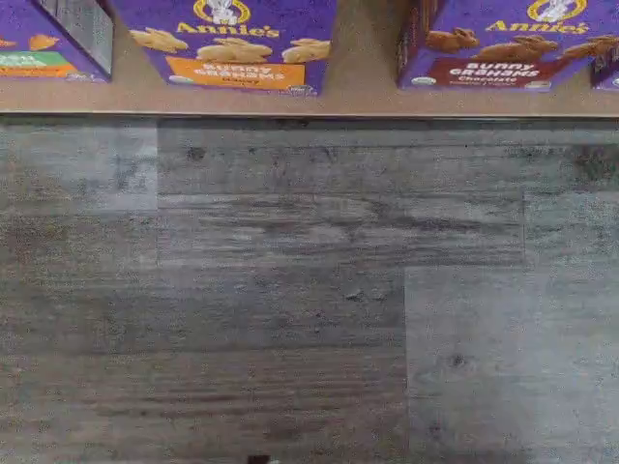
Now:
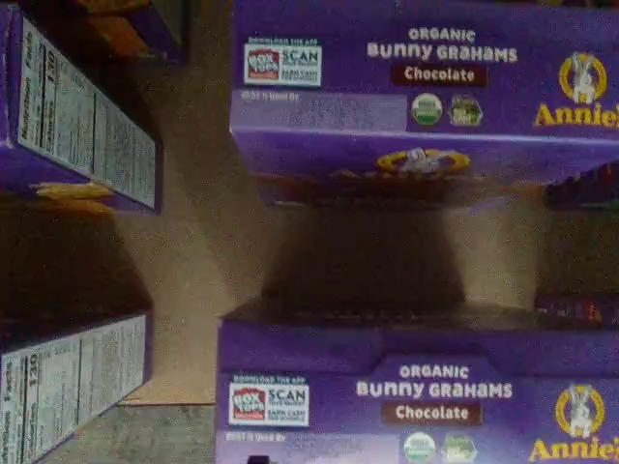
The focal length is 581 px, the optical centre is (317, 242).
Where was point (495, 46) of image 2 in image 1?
out of view
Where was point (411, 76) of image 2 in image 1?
out of view
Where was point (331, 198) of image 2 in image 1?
out of view
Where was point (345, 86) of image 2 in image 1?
out of view
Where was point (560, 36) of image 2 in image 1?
out of view
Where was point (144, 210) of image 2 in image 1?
out of view
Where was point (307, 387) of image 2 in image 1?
out of view
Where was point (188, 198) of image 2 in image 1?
out of view
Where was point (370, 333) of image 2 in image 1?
out of view
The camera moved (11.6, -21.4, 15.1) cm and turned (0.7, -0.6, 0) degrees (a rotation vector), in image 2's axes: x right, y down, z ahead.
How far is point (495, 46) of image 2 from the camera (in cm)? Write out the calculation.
Match in image 1: out of view, so can't triangulate
Depth by eye ≈ 18.9 cm
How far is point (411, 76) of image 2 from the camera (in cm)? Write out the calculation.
Match in image 1: out of view, so can't triangulate
Depth by eye ≈ 18.8 cm
